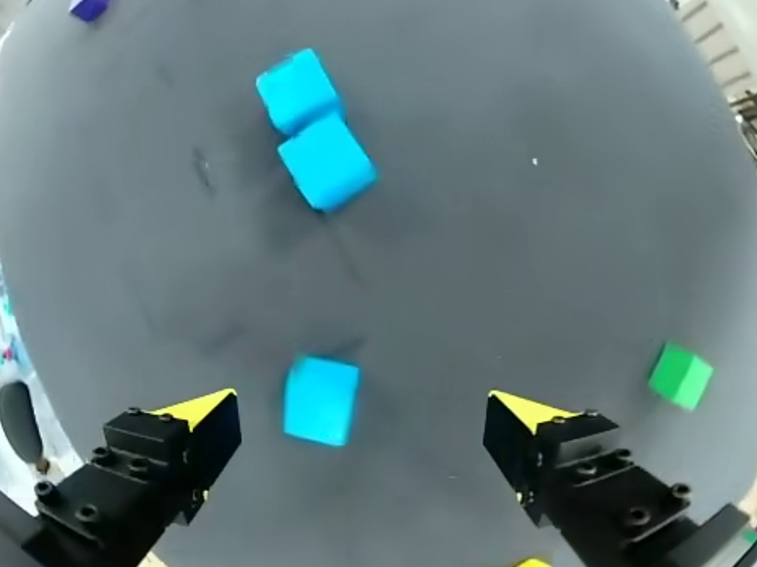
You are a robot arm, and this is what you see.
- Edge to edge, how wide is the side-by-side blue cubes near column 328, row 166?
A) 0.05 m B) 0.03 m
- B
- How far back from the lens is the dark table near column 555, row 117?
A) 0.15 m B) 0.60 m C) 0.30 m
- A
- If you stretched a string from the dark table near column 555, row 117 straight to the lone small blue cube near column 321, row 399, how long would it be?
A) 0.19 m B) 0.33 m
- A
